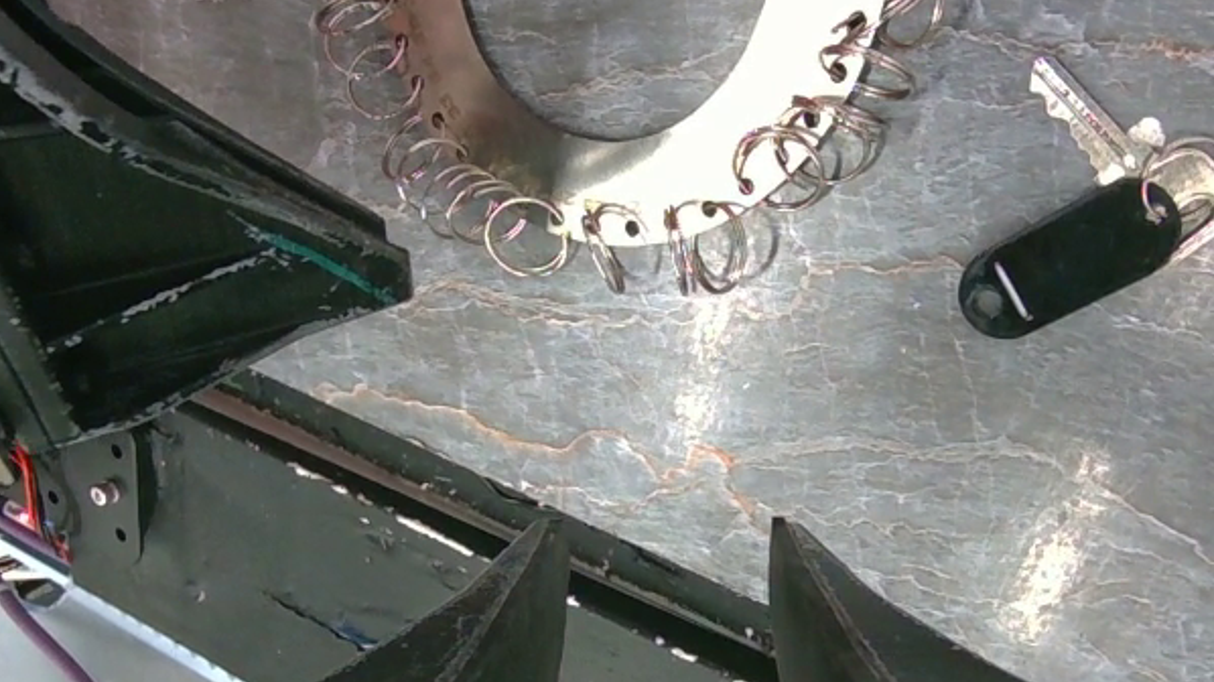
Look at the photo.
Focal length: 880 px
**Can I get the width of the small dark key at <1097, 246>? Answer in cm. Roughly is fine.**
It's about 2cm across.

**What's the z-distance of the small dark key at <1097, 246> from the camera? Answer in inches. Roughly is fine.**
Around 8in.

